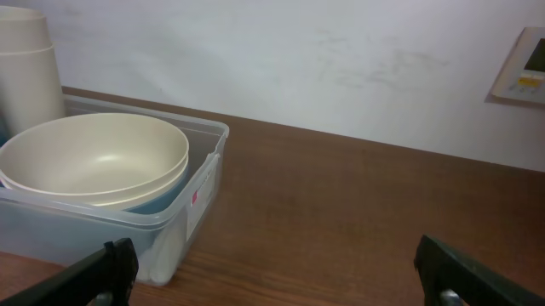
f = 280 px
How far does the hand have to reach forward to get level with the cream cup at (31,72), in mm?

230

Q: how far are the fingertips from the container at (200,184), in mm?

184

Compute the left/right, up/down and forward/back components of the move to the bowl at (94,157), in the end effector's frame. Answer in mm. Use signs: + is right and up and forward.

[-226, -81, 242]

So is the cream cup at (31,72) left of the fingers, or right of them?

left

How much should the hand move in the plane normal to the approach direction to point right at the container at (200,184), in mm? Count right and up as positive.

[-68, -68]

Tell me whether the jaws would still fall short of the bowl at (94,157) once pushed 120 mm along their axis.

yes

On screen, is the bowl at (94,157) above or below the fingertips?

above

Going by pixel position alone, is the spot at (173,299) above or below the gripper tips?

below

